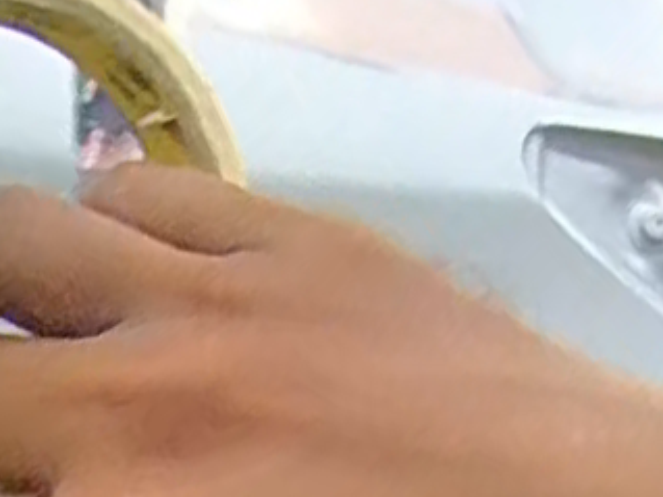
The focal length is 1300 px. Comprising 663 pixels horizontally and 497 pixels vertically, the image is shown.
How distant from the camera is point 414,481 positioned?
184mm

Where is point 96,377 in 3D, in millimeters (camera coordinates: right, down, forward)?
(-35, 19, 192)

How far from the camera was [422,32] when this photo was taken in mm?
430

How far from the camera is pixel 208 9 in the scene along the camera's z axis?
38.7 centimetres

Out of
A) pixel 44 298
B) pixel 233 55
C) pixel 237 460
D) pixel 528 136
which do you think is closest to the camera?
pixel 237 460

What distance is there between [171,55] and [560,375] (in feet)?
0.283

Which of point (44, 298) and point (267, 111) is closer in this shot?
point (44, 298)

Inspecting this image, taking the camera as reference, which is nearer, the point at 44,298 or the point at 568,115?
the point at 44,298

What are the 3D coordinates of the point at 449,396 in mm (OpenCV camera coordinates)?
(18, 22, 196)

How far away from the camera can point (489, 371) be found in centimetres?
20.2

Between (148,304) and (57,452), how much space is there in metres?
0.026

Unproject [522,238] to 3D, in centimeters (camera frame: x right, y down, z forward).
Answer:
(6.5, -0.4, 44.5)

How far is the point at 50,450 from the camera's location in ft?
0.640

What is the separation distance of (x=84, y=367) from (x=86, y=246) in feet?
0.072

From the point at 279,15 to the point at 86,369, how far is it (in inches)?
8.68

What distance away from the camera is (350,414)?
18.9cm

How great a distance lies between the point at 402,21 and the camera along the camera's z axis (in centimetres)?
42.8

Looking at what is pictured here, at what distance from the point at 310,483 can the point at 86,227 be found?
0.059 m

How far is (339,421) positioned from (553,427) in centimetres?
3.2

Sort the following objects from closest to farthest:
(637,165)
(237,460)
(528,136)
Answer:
(237,460) < (528,136) < (637,165)

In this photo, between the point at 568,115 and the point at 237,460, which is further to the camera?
the point at 568,115

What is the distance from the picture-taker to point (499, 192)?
43.7cm

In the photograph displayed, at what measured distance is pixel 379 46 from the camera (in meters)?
0.409
